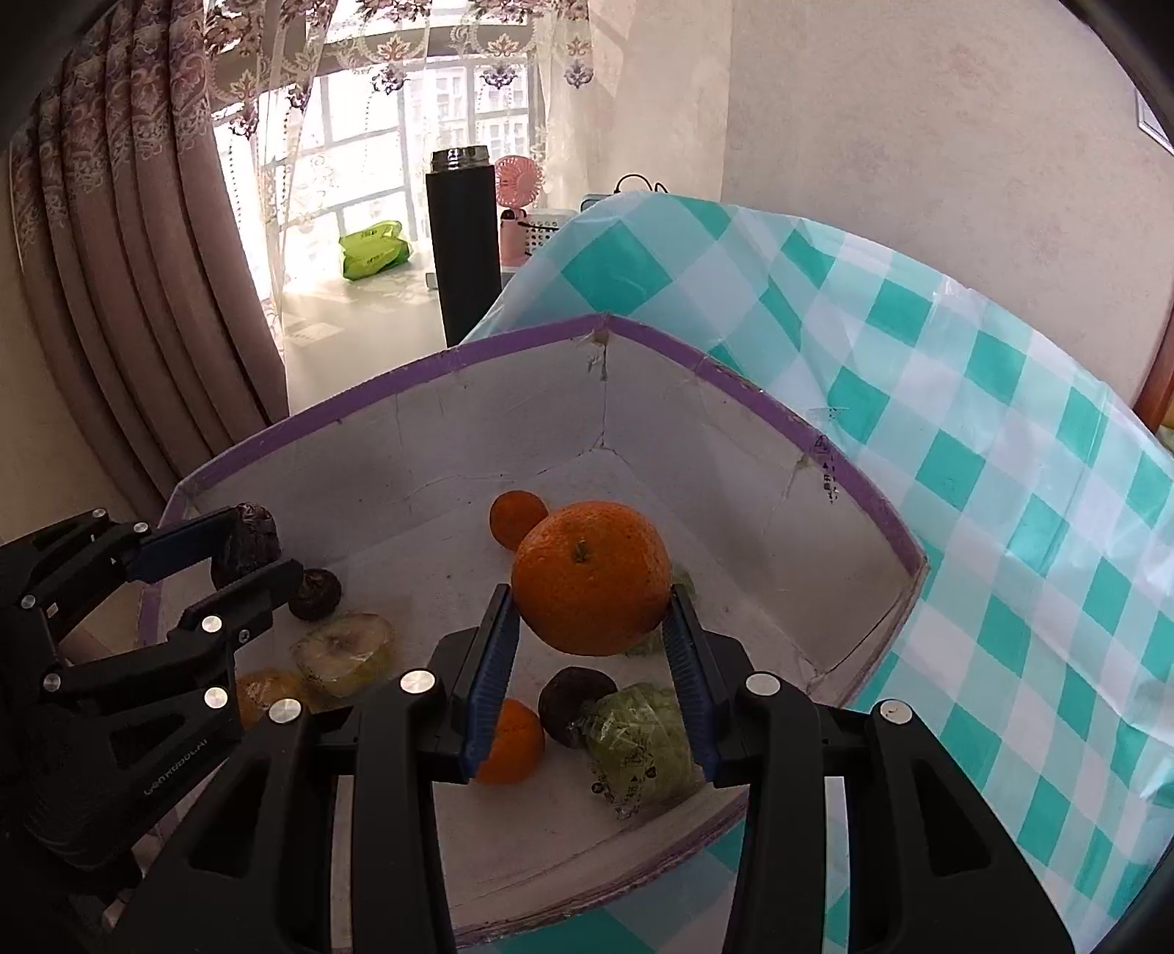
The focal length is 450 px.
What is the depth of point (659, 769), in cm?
16.4
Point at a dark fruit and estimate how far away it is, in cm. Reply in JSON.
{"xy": [577, 687], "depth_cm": 20.7}
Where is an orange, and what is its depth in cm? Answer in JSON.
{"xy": [593, 571], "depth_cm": 10.4}
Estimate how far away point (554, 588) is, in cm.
10.6
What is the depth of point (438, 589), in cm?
27.7
